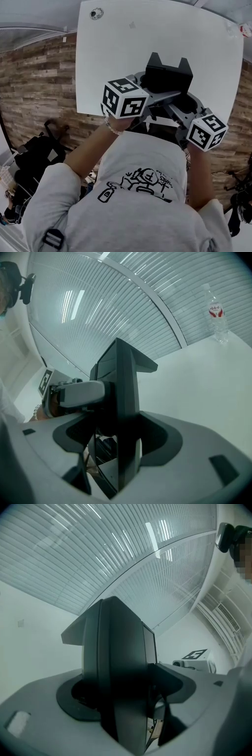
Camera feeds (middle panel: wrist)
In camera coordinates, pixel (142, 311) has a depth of 12.1 inches.
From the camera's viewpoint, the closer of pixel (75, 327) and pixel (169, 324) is pixel (169, 324).
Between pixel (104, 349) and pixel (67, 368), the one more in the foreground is pixel (104, 349).
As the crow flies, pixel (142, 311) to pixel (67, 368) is 54.5 inches.
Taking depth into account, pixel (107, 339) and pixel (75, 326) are 12.4 inches apart.
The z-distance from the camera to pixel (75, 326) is 17.8 inches.
